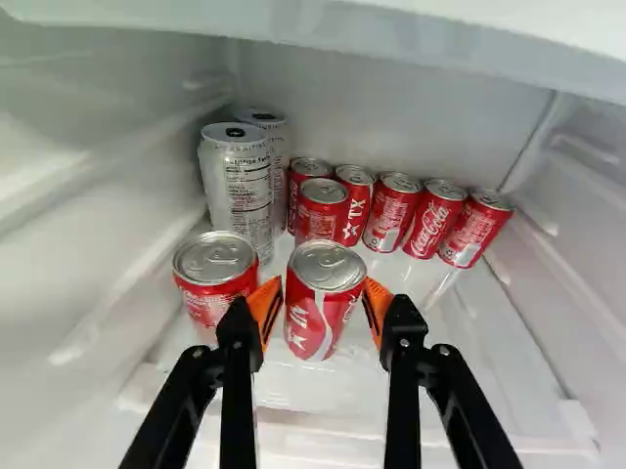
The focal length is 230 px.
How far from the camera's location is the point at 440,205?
0.285 meters

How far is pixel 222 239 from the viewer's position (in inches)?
7.26

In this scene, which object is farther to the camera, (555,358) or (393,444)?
(555,358)

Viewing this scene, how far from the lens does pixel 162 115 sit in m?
0.171

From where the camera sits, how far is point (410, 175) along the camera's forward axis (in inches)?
12.47

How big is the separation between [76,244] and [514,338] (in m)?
0.417

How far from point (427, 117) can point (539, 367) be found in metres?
0.301

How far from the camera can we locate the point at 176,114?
0.184 meters

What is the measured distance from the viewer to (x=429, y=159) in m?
0.301

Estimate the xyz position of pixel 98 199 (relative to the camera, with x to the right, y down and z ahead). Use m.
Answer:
(-0.131, -0.026, 0.135)

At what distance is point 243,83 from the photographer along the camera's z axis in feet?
0.860

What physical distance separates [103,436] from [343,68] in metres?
0.382

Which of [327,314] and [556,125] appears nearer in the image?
[327,314]

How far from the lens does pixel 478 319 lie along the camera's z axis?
0.348 meters

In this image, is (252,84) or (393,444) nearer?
(393,444)

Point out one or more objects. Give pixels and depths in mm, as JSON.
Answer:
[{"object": "neighbour can", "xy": [210, 278], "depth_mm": 160}]

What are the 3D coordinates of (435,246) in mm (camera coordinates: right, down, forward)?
(157, 4, 323)

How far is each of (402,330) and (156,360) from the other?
207mm
